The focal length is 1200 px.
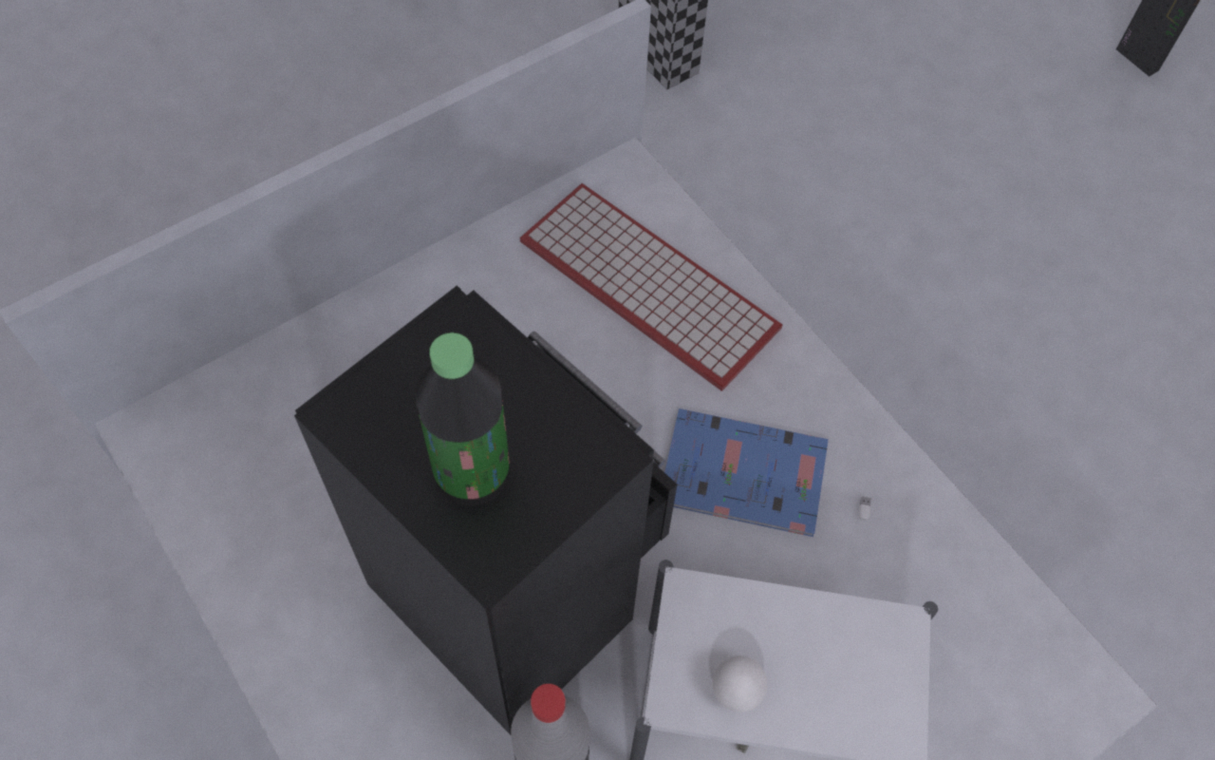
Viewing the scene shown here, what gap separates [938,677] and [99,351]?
105.1 cm

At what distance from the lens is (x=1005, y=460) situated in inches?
86.25

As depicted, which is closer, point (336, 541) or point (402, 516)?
point (402, 516)

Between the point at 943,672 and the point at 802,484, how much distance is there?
273 mm

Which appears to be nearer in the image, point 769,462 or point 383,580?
point 383,580

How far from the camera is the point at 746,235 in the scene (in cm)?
243.1

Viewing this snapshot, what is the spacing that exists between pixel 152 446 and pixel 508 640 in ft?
2.188

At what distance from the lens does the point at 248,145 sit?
8.256ft

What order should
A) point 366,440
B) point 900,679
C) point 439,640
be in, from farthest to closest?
point 439,640, point 900,679, point 366,440

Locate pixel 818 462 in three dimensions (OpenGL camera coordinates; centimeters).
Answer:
(26.4, -10.3, -149.3)

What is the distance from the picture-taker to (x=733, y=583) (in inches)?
47.68

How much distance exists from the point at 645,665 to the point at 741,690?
27.8 centimetres

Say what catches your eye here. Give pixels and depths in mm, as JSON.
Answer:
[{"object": "plug", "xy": [865, 508], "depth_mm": 1465}]

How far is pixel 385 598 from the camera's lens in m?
1.365

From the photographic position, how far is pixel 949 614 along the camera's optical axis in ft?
4.627

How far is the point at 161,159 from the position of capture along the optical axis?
2493 millimetres

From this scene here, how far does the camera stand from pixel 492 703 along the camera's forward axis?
127.4 centimetres

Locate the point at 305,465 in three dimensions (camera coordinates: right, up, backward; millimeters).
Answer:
(-376, -106, -1487)
